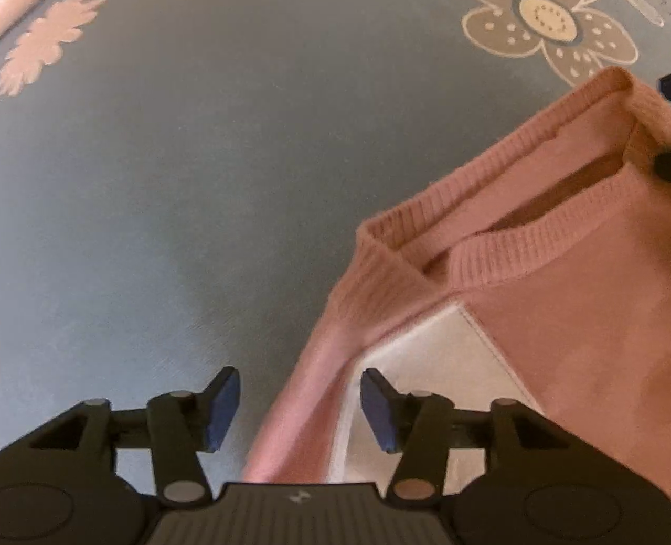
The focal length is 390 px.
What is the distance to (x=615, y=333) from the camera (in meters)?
0.164

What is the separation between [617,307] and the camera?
0.167 meters

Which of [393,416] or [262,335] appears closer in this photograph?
[393,416]

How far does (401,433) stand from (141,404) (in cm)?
14.6

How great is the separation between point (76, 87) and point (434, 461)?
1.051ft

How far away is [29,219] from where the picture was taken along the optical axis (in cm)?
20.8

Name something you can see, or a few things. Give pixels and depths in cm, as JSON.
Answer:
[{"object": "blue flowered bedsheet", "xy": [178, 150], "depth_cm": 20.6}]

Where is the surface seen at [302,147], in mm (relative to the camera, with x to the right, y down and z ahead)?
(-17, -66, 200)

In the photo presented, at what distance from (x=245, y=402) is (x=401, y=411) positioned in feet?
0.324

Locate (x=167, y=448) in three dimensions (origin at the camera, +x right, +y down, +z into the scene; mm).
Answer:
(-34, 36, 69)

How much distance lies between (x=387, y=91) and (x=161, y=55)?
0.516 feet

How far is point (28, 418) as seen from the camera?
0.182 meters

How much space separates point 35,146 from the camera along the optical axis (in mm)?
220

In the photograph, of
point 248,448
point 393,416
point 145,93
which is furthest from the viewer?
point 145,93

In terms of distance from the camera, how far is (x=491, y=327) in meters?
0.173

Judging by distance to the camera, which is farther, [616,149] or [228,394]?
[616,149]

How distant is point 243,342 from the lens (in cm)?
18.4

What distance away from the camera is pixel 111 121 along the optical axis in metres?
0.215
